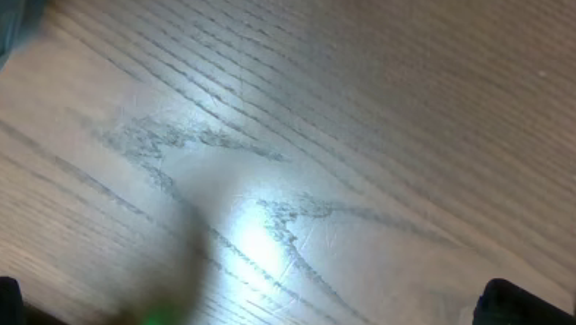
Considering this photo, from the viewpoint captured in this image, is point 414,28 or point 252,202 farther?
point 252,202

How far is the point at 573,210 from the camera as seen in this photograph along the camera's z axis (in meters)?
0.259

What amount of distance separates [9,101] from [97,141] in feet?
0.187

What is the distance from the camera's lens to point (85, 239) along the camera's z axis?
296 millimetres

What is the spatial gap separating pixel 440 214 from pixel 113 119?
189 mm

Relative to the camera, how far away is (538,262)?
0.274 metres

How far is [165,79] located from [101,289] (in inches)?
6.08

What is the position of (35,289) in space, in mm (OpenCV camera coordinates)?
(-174, 87, 317)

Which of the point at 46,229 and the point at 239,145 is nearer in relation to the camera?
the point at 239,145

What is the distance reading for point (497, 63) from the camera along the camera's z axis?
233 millimetres

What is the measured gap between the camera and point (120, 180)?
0.277 m

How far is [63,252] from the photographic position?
30.2 cm

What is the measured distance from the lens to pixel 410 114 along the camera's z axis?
0.246m

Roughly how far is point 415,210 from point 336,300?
0.076 metres

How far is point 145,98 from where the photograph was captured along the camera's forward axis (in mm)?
255

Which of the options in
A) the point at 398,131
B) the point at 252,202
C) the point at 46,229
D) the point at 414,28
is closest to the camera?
the point at 414,28

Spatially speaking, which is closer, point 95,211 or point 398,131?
point 398,131

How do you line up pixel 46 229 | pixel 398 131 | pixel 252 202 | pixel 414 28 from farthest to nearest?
pixel 46 229 > pixel 252 202 > pixel 398 131 > pixel 414 28

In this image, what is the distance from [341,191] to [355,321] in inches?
3.52

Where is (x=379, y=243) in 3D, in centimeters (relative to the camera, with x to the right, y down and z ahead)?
(5.1, 4.6, 27.8)

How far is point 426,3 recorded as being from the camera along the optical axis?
0.736 ft

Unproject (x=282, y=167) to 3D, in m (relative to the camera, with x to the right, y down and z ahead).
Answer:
(-0.003, 0.003, 0.264)

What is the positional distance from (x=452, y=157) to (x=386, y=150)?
3.3cm
